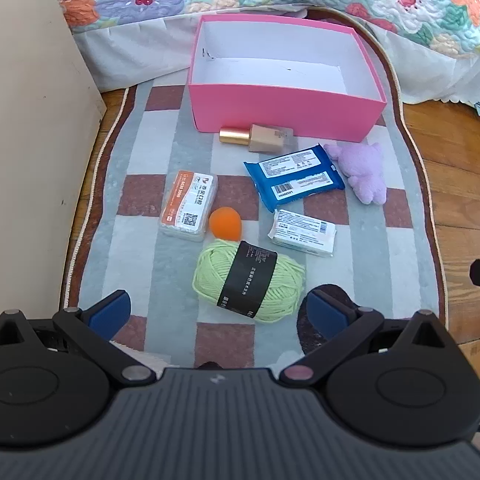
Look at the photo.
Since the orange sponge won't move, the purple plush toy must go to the left in the image to meet it.
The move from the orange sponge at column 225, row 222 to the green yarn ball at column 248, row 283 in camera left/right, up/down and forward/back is 2.0 centimetres to the right, 6.1 centimetres down and 6.6 centimetres back.
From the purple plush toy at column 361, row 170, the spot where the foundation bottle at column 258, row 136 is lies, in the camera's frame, 14.8 centimetres to the left, 4.8 centimetres up and 2.6 centimetres forward.
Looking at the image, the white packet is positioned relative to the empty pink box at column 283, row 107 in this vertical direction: down.
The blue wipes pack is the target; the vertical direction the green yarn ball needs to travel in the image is up.
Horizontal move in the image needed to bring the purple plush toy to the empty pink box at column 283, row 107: left.
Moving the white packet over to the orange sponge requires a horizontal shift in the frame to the left.
